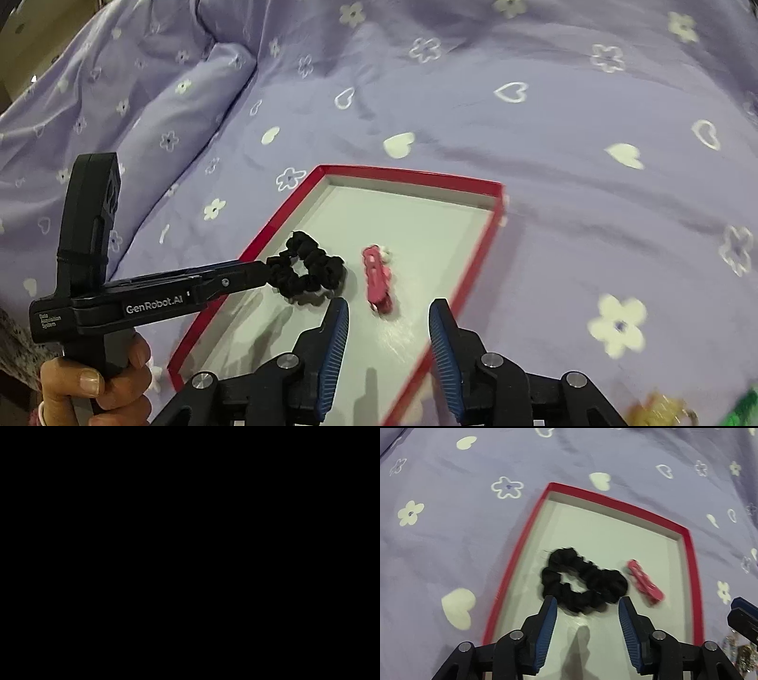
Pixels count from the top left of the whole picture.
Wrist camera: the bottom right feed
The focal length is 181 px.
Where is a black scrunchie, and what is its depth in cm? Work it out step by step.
Position in the image: (584, 582)
Endpoints: (569, 611), (593, 563)
Apparent size = √((593 - 569)² + (611 - 563)²) = 54 px
Real size ≈ 5.2 cm
Distance from the camera = focal length · real size / apparent size = 181 · 5.2 / 54 = 17.4 cm
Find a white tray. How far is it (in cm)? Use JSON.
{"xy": [694, 567], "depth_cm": 20.8}
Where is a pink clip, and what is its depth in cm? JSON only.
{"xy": [644, 582], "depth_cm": 19.2}
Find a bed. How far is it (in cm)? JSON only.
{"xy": [566, 435], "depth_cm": 26.3}
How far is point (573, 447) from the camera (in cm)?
26.4
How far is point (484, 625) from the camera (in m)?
0.132
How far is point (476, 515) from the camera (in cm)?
17.3
